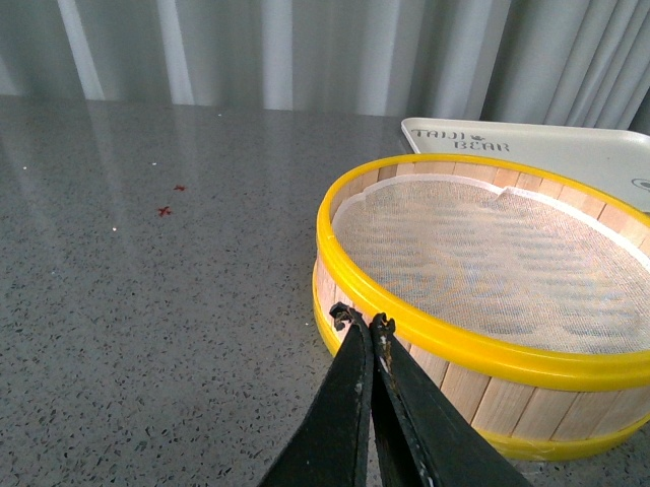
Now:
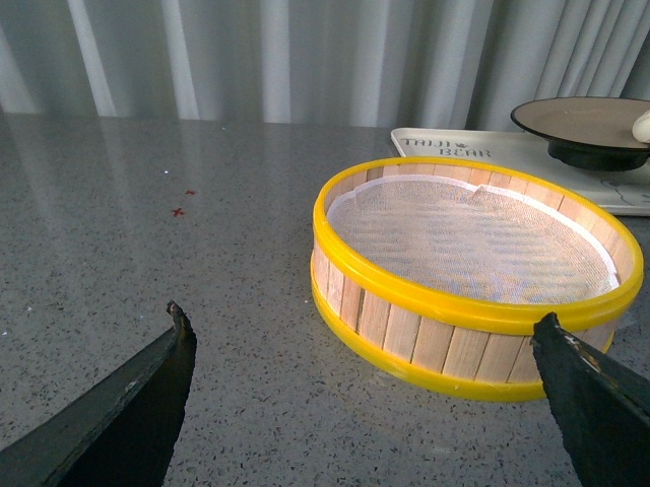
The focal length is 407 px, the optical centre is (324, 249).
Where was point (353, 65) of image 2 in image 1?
[361, 48]
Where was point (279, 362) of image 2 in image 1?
[274, 404]
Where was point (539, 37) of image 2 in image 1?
[566, 19]
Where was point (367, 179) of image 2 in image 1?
[378, 178]
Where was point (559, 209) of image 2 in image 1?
[599, 218]
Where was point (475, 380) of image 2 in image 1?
[512, 437]
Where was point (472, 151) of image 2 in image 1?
[490, 145]
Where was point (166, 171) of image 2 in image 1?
[154, 163]
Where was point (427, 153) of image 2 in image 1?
[441, 147]
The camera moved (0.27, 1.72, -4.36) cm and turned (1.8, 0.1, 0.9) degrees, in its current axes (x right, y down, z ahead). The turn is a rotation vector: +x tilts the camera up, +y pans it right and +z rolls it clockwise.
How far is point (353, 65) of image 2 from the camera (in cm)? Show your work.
In image 1: (361, 48)
Lens distortion: small
Corrected for the turn = (361, 48) rotated by (-1.8, -0.1, -0.9) degrees = (357, 63)
Parallax in x = 357 − 353 = 4 px, too small to triangulate
Estimated depth ≈ 66.6 cm
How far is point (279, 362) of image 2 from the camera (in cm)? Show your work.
In image 1: (274, 404)
Lens distortion: small
Corrected for the turn = (274, 404) rotated by (-1.8, -0.1, -0.9) degrees = (275, 420)
Parallax in y = 420 − 362 = 58 px
Pixels from centre = 420 − 249 = 171 px
Depth = (focal length × move down − pixels from centre × move ahead) ÷ parallax = (407 × 1.72 − 171 × (-4.36)) ÷ 58 = (700.04 − (-745.56)) ÷ 58 = 1445.6 ÷ 58 = 24.9 cm
